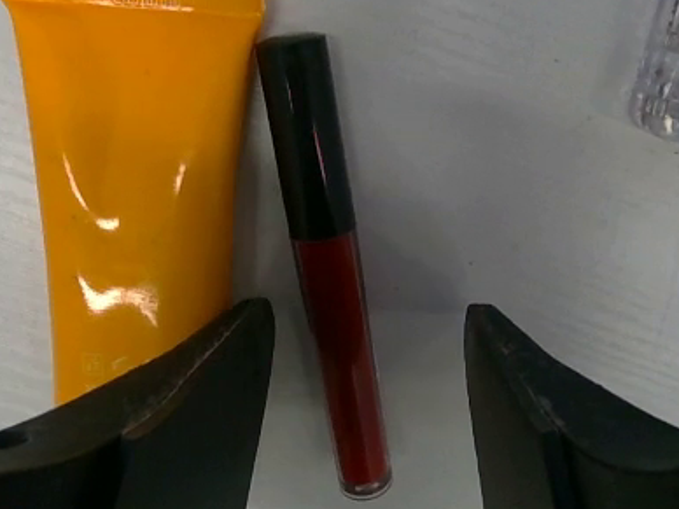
Straight-line distance, the orange tube near <133, 60> to the dark-red lip gloss tube near <293, 63>: 0.028 m.
The estimated width of the dark-red lip gloss tube near <293, 63> is 0.012 m.
